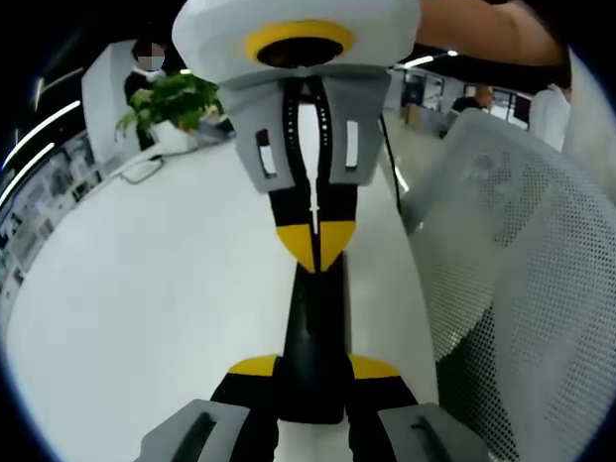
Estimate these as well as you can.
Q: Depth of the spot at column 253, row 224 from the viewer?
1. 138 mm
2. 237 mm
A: 2.
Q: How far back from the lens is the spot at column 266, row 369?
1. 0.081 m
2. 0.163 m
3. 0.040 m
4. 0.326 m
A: 1.
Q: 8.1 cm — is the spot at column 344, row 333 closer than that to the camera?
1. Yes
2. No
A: 2.
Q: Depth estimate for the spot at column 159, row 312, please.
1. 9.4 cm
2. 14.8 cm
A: 2.
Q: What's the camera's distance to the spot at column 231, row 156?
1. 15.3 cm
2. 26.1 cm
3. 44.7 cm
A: 3.
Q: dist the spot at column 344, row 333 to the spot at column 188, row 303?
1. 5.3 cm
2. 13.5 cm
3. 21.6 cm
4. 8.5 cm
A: 2.
